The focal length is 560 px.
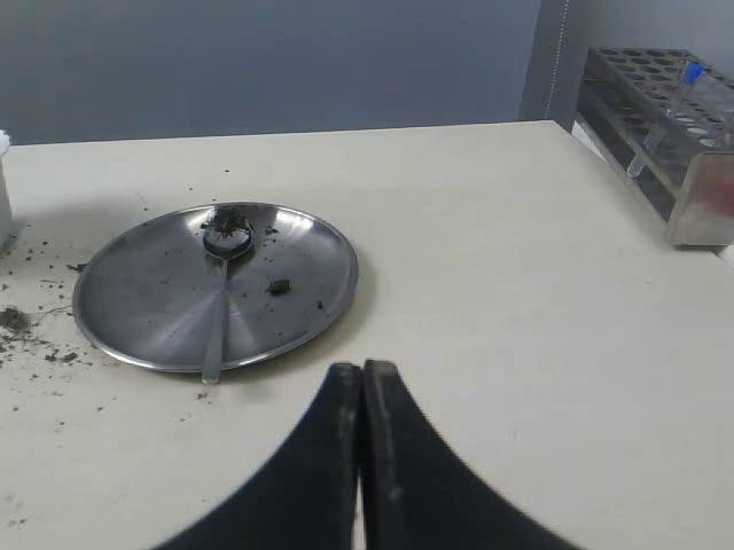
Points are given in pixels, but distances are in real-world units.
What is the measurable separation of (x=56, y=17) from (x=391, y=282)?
0.647m

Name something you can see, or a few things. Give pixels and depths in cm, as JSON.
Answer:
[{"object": "steel plate", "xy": [125, 299], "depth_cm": 41.2}]

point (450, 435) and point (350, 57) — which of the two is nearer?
point (450, 435)

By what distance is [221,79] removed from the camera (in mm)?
862

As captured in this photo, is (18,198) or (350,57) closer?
(18,198)

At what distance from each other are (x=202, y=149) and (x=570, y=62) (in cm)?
59.8

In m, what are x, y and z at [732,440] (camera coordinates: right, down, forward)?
(0.211, 0.109, 0.328)

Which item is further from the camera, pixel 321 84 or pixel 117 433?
pixel 321 84

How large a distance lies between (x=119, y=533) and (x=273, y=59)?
72.4 cm

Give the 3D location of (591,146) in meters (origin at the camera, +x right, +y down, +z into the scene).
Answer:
(0.262, -0.124, 0.661)

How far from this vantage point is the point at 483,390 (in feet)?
1.173

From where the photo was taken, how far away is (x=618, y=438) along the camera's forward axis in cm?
32.9

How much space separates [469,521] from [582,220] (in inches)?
19.75

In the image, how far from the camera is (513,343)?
39.2 centimetres

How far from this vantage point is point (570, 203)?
55.1 centimetres

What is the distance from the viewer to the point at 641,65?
23.64 inches

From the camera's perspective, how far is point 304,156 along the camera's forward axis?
0.633m

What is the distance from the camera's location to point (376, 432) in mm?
88
